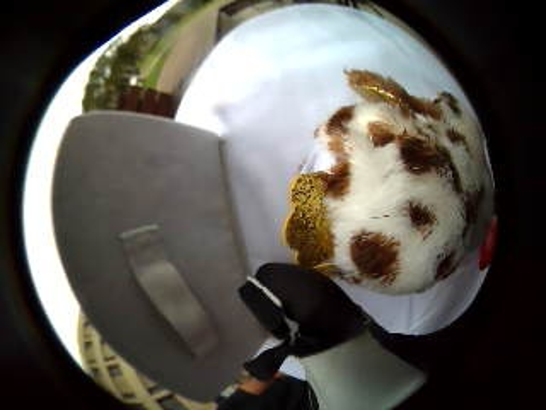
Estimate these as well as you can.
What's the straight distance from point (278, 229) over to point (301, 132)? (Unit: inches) Approx. 3.9in.
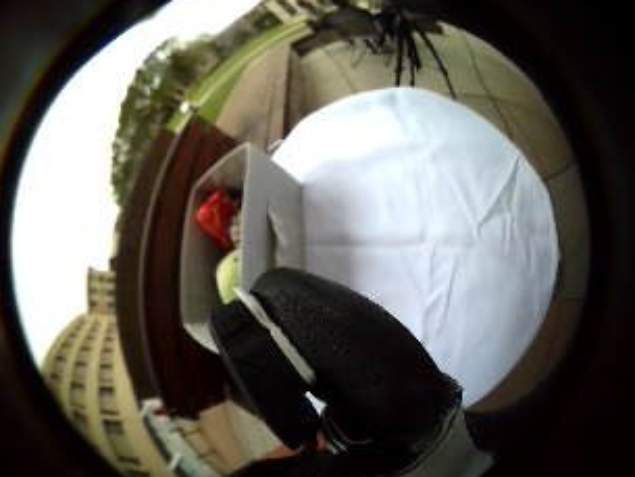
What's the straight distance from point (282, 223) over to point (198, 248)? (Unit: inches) Approx. 9.4in.
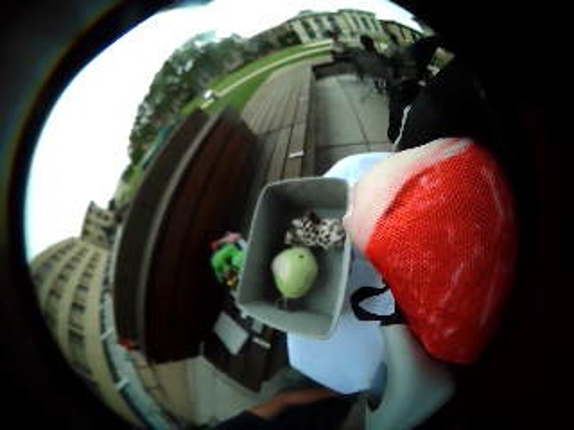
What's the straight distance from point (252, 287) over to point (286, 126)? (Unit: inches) Approx. 60.9in.
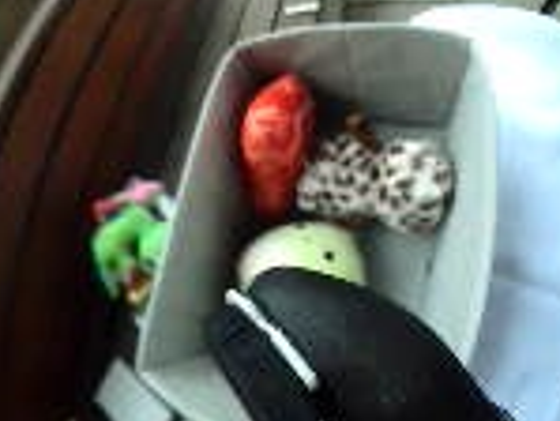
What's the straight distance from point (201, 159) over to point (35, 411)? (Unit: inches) Approx. 45.1in.
